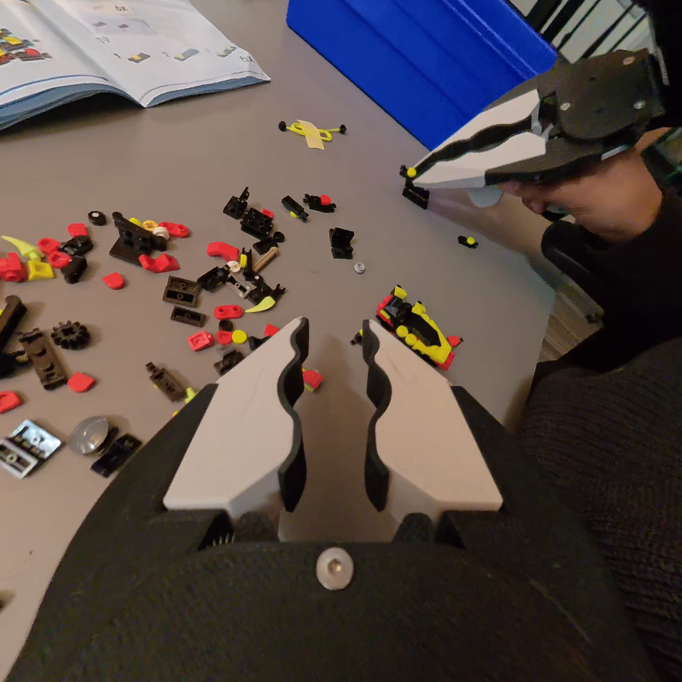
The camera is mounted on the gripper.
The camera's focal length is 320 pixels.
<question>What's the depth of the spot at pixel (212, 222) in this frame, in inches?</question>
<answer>8.3 in</answer>
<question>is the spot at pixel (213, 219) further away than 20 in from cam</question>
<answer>no</answer>
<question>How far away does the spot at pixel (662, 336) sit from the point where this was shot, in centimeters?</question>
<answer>29.8 cm</answer>
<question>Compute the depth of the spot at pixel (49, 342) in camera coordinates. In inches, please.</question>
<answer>5.6 in</answer>
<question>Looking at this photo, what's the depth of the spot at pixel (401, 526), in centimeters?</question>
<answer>5.8 cm</answer>
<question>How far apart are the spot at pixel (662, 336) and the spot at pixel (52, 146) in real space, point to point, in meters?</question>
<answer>0.492 m</answer>
